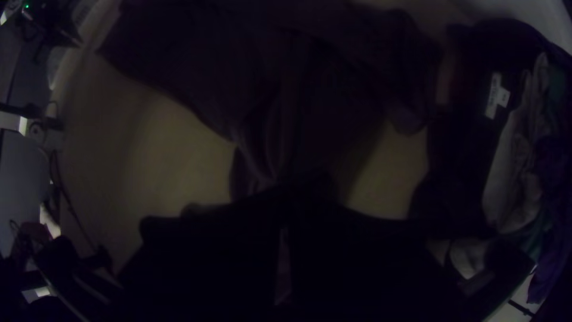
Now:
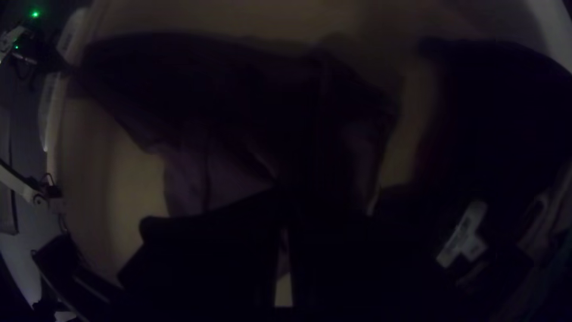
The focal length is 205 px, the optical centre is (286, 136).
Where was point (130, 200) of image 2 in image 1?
[186, 106]
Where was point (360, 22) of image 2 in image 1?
[411, 7]
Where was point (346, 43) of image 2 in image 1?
[404, 16]
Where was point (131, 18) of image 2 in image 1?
out of view
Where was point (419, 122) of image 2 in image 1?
[449, 70]
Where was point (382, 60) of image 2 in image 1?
[425, 31]
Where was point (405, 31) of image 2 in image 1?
[437, 20]
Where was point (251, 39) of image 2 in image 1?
out of view
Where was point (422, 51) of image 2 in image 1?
[447, 33]
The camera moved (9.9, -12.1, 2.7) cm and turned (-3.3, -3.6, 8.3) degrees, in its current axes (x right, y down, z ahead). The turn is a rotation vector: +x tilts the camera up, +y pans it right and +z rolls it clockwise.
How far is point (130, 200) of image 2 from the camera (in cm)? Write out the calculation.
Same point in image 1: (186, 106)
Lens distortion: too large to triangulate
Depth by eye ≈ 21.2 cm
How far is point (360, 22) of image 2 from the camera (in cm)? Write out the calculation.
Same point in image 1: (411, 7)
Lens distortion: too large to triangulate
Depth by eye ≈ 17.1 cm
